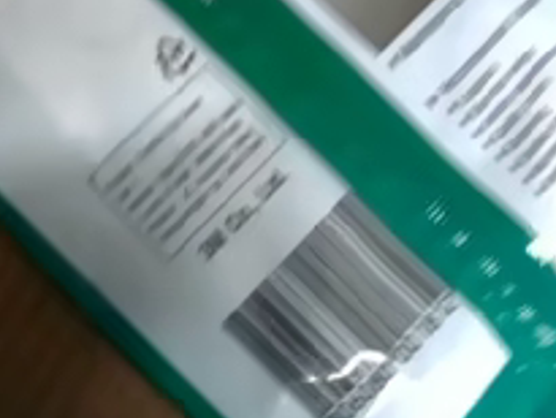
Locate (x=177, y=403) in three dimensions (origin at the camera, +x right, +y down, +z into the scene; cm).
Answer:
(-2.0, 3.8, 17.4)

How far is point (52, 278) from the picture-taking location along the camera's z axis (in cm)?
17.4

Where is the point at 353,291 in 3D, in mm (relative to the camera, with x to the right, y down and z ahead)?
(14, 16, 176)

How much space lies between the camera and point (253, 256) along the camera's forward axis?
17.3cm

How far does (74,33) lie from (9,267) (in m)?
0.049

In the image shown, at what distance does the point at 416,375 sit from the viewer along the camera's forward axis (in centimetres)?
17.7

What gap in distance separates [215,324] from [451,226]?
0.052 metres

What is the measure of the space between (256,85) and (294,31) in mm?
14

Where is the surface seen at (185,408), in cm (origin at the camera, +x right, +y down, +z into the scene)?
(-1.8, 3.9, 17.1)

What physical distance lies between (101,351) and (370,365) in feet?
0.174

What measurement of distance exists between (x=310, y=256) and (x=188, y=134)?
34mm

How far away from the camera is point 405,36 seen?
0.185 m

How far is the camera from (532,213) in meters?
0.186

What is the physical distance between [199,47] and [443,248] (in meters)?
0.063

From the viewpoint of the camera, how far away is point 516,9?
0.623 feet

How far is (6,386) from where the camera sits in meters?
0.168

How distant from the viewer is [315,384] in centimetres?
17.2

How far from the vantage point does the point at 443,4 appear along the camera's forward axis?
18.7 centimetres
